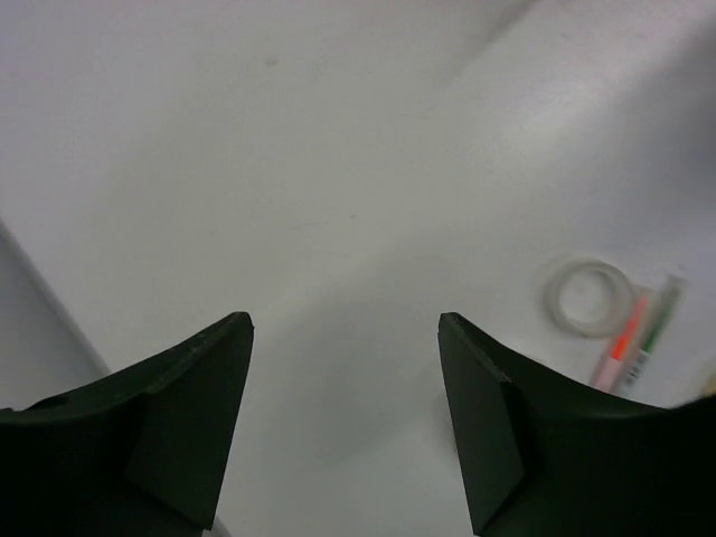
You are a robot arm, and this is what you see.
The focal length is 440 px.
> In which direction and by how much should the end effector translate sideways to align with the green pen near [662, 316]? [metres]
0.204 metres to the right.
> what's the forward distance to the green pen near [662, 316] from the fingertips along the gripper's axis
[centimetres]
Approximately 7.7 centimetres.
